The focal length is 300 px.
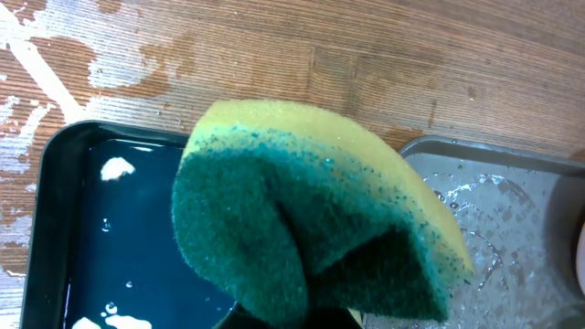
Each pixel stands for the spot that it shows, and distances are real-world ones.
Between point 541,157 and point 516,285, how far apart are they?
0.129 m

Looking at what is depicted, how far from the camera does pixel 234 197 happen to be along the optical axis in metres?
0.061

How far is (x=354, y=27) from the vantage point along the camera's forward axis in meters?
0.239

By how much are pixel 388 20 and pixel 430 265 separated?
239mm

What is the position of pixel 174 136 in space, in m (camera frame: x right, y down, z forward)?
(-0.073, -0.018, 0.181)

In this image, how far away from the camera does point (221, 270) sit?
6.6 cm

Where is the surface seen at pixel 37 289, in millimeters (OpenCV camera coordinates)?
(-141, 68, 162)

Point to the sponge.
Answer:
[302,238]

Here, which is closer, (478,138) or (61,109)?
(61,109)

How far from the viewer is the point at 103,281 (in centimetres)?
19.8

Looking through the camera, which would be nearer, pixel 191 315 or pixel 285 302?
pixel 285 302

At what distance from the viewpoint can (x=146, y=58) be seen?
0.662 ft

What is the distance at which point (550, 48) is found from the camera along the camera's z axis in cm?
29.3

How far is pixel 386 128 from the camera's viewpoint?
9.85 inches

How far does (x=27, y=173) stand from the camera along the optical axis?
0.187m

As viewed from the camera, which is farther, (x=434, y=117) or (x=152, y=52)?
(x=434, y=117)

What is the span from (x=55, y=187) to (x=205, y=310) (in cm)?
12.7

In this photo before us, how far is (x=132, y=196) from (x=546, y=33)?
0.401 m
